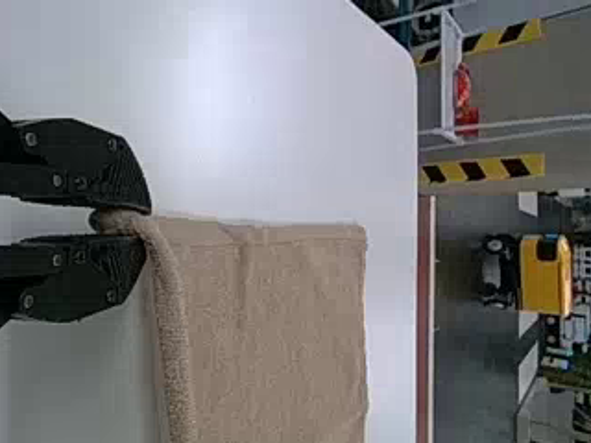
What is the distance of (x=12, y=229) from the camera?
18.8cm

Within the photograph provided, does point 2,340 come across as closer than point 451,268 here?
Yes

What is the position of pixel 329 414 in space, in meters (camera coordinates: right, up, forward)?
(0.032, -0.182, 0.378)

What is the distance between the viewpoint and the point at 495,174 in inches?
76.90

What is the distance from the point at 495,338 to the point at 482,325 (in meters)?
0.70

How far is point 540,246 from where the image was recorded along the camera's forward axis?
4.00m

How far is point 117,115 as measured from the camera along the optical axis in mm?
231

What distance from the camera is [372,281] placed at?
0.46 m

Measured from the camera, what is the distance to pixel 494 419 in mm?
4665

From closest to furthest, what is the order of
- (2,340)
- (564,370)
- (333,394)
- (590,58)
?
(2,340) → (333,394) → (590,58) → (564,370)

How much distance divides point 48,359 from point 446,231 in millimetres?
3458

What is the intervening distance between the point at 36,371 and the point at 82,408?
0.118ft

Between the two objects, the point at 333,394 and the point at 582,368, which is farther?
the point at 582,368

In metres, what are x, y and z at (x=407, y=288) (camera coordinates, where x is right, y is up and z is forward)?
(0.150, -0.091, 0.545)

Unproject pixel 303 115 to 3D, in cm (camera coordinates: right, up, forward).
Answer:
(0.7, 9.8, 36.9)

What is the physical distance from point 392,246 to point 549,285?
4.21m

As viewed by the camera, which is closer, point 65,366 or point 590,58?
point 65,366

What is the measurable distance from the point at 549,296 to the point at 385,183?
427.0 cm

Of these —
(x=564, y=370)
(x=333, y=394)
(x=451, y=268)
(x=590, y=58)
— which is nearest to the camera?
(x=333, y=394)

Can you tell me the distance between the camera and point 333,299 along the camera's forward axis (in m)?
0.39

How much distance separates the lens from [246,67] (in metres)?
0.31

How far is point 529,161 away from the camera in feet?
6.08

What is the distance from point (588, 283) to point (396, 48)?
12.74 metres
